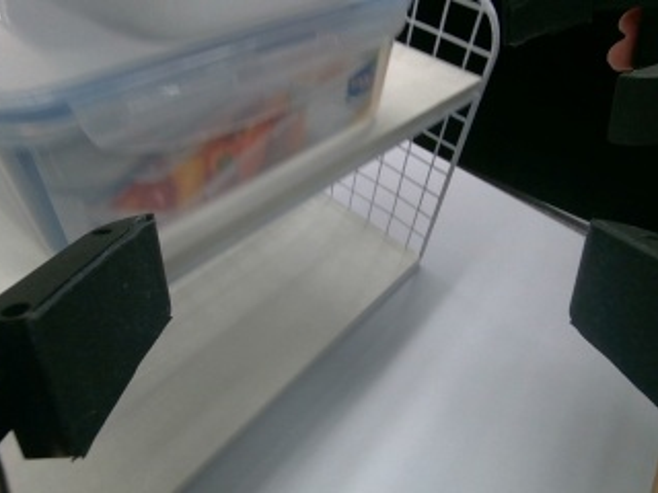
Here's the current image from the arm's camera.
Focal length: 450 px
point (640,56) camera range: 195 mm.
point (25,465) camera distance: 281 mm.
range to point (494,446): 333 mm.
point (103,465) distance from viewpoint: 285 mm.
